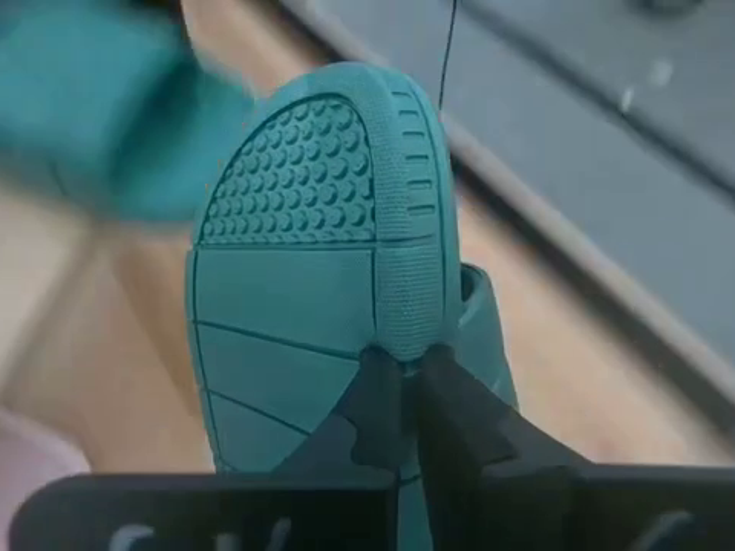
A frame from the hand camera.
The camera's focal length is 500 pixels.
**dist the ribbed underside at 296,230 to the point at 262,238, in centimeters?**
1.3 cm

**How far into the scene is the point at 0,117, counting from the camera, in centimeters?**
That's 22.3 cm.

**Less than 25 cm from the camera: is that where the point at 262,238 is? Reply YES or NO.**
YES.

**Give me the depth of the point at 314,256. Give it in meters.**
Close to 0.118 m.

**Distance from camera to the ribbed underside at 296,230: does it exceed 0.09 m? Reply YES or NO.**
YES.

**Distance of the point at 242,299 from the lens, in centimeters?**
It's about 13.7 cm away.

